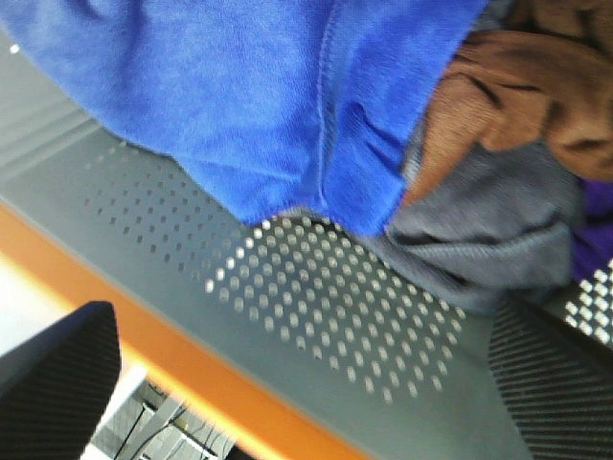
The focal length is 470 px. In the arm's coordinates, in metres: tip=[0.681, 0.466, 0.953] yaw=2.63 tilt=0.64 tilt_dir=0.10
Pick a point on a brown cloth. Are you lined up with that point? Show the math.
Brown cloth: pixel (517, 85)
Where the gripper would land if it went straight down: (481, 87)
Error right in the picture ≈ 0.015 m
Error up in the picture ≈ 0.002 m
Picture right, in the arm's axes = (cos(yaw), sin(yaw)) = (cos(2.63), sin(2.63)) = (-0.872, 0.490)
Picture up, in the arm's axes = (-sin(yaw), cos(yaw)) = (-0.490, -0.872)
Move = error right · picture right + error up · picture up = 0.015 · (-0.872, 0.490) + 0.002 · (-0.490, -0.872) = (-0.014, 0.006) m
Target = tip + move = (0.681, 0.466) + (-0.014, 0.006) = (0.667, 0.472) m
Distance to move = √((-0.014)² + 0.006²) = 0.015 m
Lined up (within 0.02 m)? 0.015 < 0.02, so yes
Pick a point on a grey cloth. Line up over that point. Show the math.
Grey cloth: pixel (497, 230)
Where the gripper would land if it went straight down: (481, 87)
Error right in the picture ≈ 0.032 m
Error up in the picture ≈ -0.060 m
Picture right, in the arm's axes = (cos(yaw), sin(yaw)) = (cos(2.63), sin(2.63)) = (-0.872, 0.490)
Picture up, in the arm's axes = (-sin(yaw), cos(yaw)) = (-0.490, -0.872)
Move = error right · picture right + error up · picture up = 0.032 · (-0.872, 0.490) + (-0.060) · (-0.490, -0.872) = (0.001, 0.068) m
Target = tip + move = (0.681, 0.466) + (0.001, 0.068) = (0.682, 0.534) m
Distance to move = √(0.001² + 0.068²) = 0.068 m
Lined up to begin with (within 0.02 m)? 0.068 ≥ 0.02, so no
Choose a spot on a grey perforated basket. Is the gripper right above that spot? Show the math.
Grey perforated basket: pixel (326, 296)
Where the gripper would land if it went straight down: (481, 87)
Error right in the picture ≈ -0.042 m
Error up in the picture ≈ -0.122 m
Picture right, in the arm's axes = (cos(yaw), sin(yaw)) = (cos(2.63), sin(2.63)) = (-0.872, 0.490)
Picture up, in the arm's axes = (-sin(yaw), cos(yaw)) = (-0.490, -0.872)
Move = error right · picture right + error up · picture up = -0.042 · (-0.872, 0.490) + (-0.122) · (-0.490, -0.872) = (0.096, 0.086) m
Target = tip + move = (0.681, 0.466) + (0.096, 0.086) = (0.777, 0.552) m
Distance to move = √(0.096² + 0.086²) = 0.129 m
Lined up (within 0.02 m)? 0.129 ≥ 0.02, so no
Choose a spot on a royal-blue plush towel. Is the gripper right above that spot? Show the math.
Royal-blue plush towel: pixel (259, 85)
Where the gripper would land if it went straight down: (481, 87)
Error right in the picture ≈ -0.111 m
Error up in the picture ≈ -0.019 m
Picture right, in the arm's axes = (cos(yaw), sin(yaw)) = (cos(2.63), sin(2.63)) = (-0.872, 0.490)
Picture up, in the arm's axes = (-sin(yaw), cos(yaw)) = (-0.490, -0.872)
Move = error right · picture right + error up · picture up = -0.111 · (-0.872, 0.490) + (-0.019) · (-0.490, -0.872) = (0.106, -0.038) m
Target = tip + move = (0.681, 0.466) + (0.106, -0.038) = (0.787, 0.428) m
Distance to move = √(0.106² + (-0.038)²) = 0.113 m
Lined up (within 0.02 m)? 0.113 ≥ 0.02, so no
